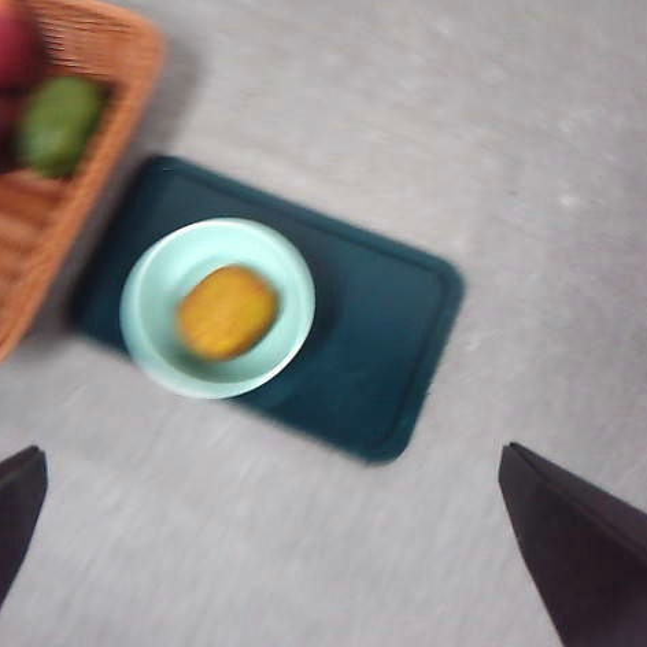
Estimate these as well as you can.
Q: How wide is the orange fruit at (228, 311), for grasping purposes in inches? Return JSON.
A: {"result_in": 2.8}
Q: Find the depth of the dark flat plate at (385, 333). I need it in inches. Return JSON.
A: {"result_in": 17.8}
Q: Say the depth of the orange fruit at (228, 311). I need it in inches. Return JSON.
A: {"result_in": 16.3}
